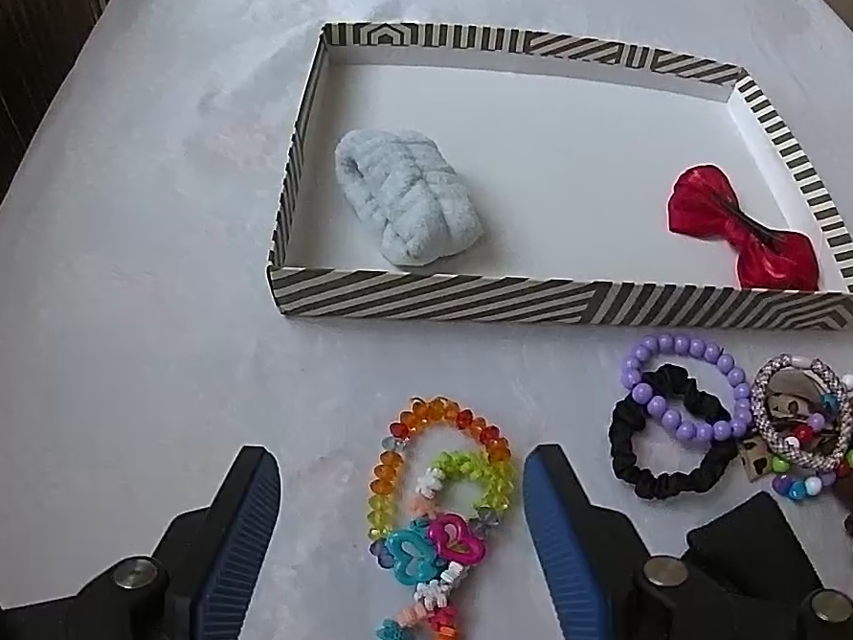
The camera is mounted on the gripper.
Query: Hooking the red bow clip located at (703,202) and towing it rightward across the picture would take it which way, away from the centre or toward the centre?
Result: away from the centre
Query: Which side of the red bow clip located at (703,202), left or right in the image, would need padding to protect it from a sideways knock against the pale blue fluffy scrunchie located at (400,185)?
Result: left
